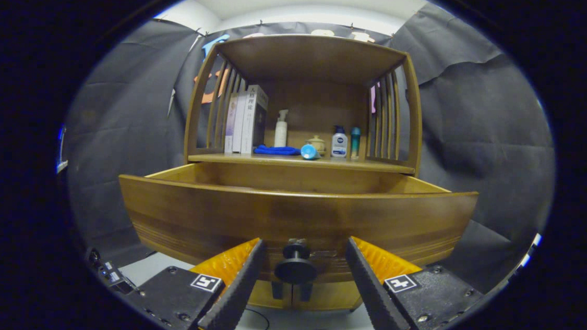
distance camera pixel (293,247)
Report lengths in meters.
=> 0.134 meters
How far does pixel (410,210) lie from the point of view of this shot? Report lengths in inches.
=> 5.3 inches
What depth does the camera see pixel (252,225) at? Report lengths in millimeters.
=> 142 millimeters
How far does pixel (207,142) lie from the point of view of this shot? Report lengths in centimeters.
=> 43.5 centimeters
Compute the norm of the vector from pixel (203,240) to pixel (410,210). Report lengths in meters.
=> 0.224 meters
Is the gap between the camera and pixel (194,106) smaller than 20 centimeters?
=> no
